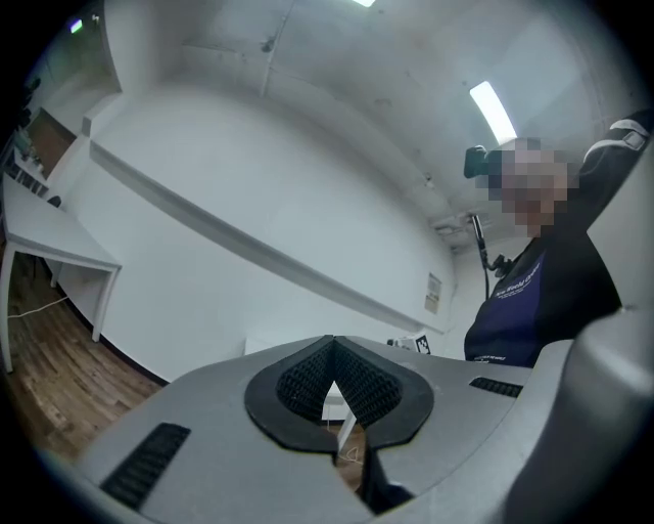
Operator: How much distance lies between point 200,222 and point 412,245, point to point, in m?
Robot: 2.573 m
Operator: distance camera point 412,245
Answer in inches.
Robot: 83.7 in
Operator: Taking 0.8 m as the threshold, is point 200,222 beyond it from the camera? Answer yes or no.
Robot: yes
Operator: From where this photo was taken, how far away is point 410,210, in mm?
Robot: 2258 mm
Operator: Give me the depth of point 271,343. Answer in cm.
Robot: 125.3 cm
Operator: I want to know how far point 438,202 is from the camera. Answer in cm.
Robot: 207.7 cm
